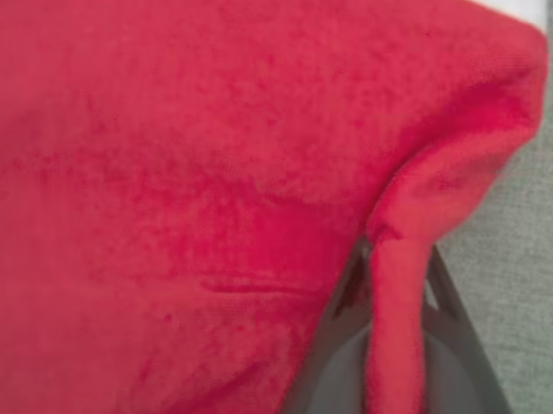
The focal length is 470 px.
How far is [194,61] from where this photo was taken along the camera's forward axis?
0.110 meters

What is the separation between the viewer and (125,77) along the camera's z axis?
114 mm

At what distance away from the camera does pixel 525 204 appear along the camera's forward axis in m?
0.109

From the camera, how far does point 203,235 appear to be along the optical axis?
11.0 cm

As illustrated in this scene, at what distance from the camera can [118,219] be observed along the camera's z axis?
0.380ft

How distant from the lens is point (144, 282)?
0.107 meters

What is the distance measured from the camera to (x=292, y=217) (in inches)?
4.06

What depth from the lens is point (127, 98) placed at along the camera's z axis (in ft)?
0.374
